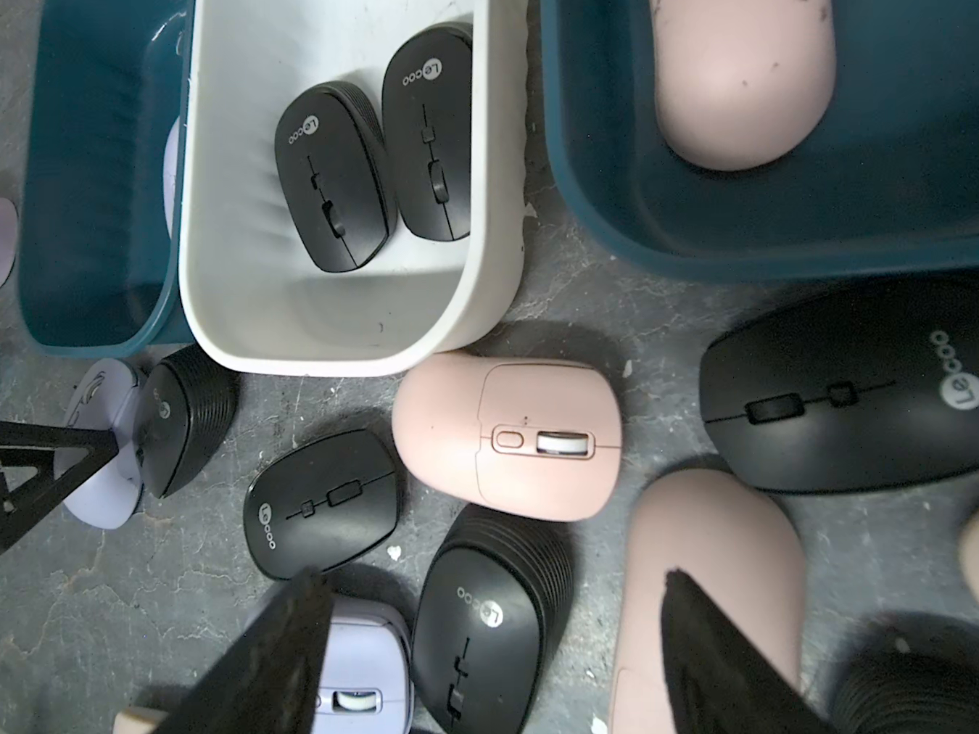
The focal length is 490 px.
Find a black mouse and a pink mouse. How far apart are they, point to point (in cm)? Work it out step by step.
Black mouse: at (498, 583), depth ~ 18.8 cm
Pink mouse: at (507, 429), depth ~ 18.6 cm
Difference across the image ~ 5.6 cm
Depth difference = 18.8 - 18.6 = 0.2 cm
Straight-line distance = sqrt(difference across the image**2 + depth difference**2) = sqrt(5.6**2 + 0.2**2) = 5.6 cm
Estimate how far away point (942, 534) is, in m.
0.156
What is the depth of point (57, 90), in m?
0.321
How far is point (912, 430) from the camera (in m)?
0.138
